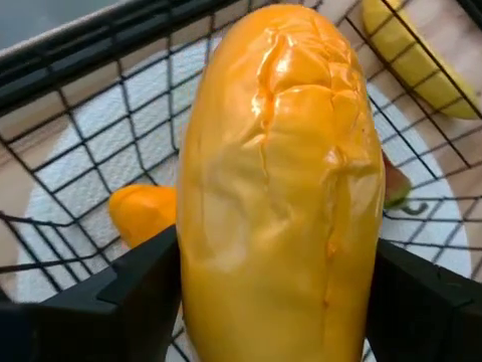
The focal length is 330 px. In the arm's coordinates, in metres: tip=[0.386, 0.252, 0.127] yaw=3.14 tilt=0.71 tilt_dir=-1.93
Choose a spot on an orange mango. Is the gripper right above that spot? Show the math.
Orange mango: pixel (279, 181)
Spot straight below the gripper: (270, 240)
Error right in the image ≈ -0.015 m, after correcting for the viewing angle (in raw pixels, the point is right of the landing spot)
Error up in the image ≈ 0.006 m
Image right, in the arm's axes = (cos(yaw), sin(yaw)) = (cos(3.14), sin(3.14)) = (-1.000, 0.002)
Image up, in the arm's axes = (-sin(yaw), cos(yaw)) = (-0.002, -1.000)
Move = error right × image right + error up × image up = -0.015 × (-1.000, 0.002) + 0.006 × (-0.002, -1.000) = (0.015, -0.006) m
Goal = tip + move = (0.386, 0.252) + (0.015, -0.006) = (0.401, 0.246) m
Length of the move = √(0.015² + (-0.006)²) = 0.016 m
Lined up (within 0.02 m)? 0.016 < 0.02, so yes
